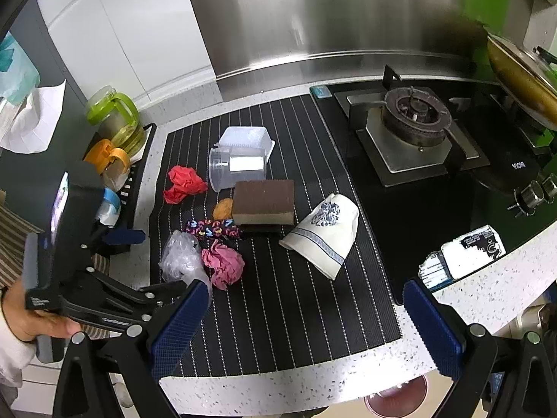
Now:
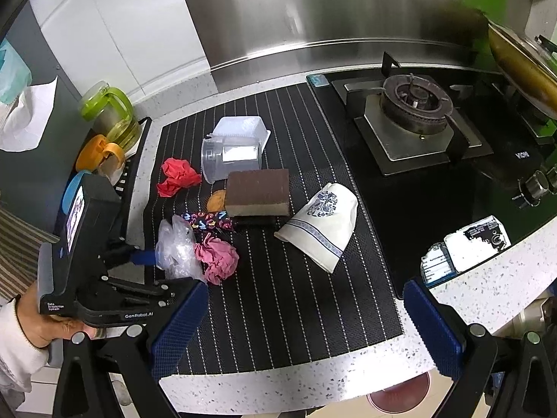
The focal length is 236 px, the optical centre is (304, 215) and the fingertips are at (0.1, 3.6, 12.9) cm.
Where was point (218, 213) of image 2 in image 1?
[225, 221]
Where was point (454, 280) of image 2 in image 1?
[450, 286]
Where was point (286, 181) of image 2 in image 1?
[291, 191]
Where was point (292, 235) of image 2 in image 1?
[297, 243]
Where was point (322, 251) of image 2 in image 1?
[325, 258]
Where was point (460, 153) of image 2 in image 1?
[457, 165]
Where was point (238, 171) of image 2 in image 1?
[245, 180]
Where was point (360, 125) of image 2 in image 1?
[361, 138]
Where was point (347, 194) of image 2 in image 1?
[349, 204]
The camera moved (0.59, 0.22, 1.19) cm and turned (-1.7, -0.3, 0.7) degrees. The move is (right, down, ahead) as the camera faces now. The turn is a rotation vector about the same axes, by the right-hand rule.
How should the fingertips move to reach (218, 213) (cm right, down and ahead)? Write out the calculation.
Match in image 1: (225, 221)
Lens distortion: small
Without the rotation = (225, 221) rotated by (1.7, 0.3, -0.7) degrees = (226, 215)
Disparity in x = 226 - 218 = 8 px, too small to triangulate
Depth ≈ 26.3 cm
Right of the camera ≈ -10.0 cm
Down from the camera ≈ -0.3 cm
From the fingertips = (right, down, depth) - fingertips = (-10.0, -0.3, 26.3) - (0.1, 3.6, 12.9) = (-10.1, -3.9, 13.4) cm
If I closed now, would that point be between the fingertips? no
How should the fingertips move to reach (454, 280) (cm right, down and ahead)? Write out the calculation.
Match in image 1: (450, 286)
Lens distortion: too large to triangulate
Depth ≈ 22.6 cm
Right of the camera ≈ 17.4 cm
Down from the camera ≈ 7.5 cm
From the fingertips = (right, down, depth) - fingertips = (17.4, 7.5, 22.6) - (0.1, 3.6, 12.9) = (17.3, 3.9, 9.7) cm
If I closed now, would that point be between the fingertips? no
